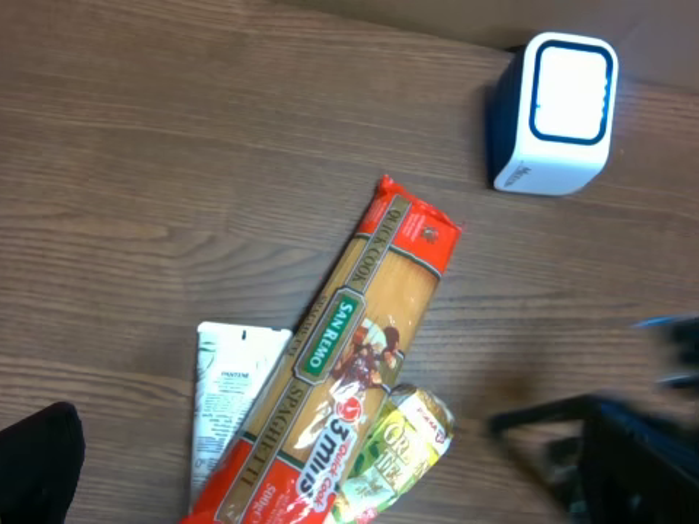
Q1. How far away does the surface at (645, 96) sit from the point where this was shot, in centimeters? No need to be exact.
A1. Approximately 54 cm.

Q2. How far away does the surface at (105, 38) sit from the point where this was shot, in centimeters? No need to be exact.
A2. Approximately 43 cm.

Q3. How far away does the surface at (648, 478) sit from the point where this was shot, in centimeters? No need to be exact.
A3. Approximately 7 cm.

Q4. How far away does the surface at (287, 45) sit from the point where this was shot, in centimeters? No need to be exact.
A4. Approximately 47 cm.

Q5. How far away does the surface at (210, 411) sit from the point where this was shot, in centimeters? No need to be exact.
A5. Approximately 34 cm.

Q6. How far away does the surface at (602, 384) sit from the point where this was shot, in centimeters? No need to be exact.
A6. Approximately 44 cm.

